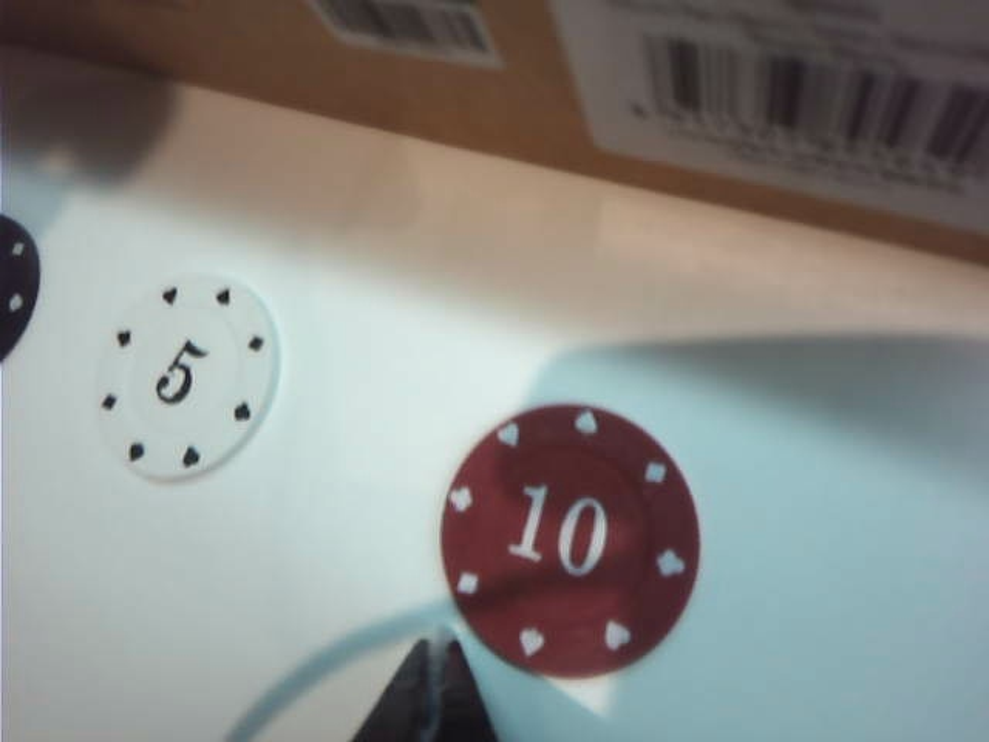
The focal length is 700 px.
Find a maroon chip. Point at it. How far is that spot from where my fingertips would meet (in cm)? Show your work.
Where the fingertips would meet: pixel (437, 642), depth ≈ 9.6 cm
Maroon chip: pixel (572, 537), depth ≈ 10.3 cm
Forward = object depth − fingertip depth = 10.3 − 9.6 = 0.7 cm
Right of the fingertips ≈ 1.9 cm
Down from the fingertips ≈ -1.2 cm
Straight-line distance = √(forward² + right² + down²) = √(0.7² + 1.9² + (-1.2)²) = 2.4 cm
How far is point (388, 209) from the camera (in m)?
0.13
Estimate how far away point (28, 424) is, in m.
0.14
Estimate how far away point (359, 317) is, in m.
0.12
